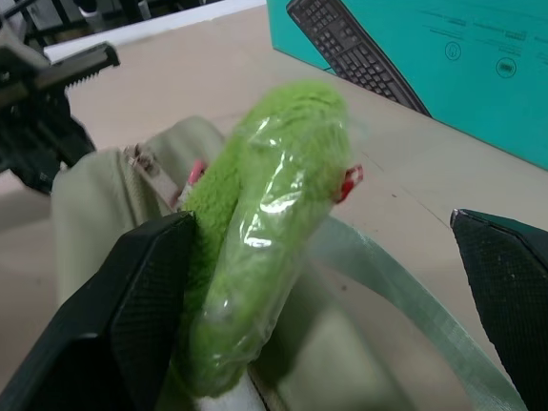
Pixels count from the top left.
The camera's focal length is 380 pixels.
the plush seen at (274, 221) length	7 cm.
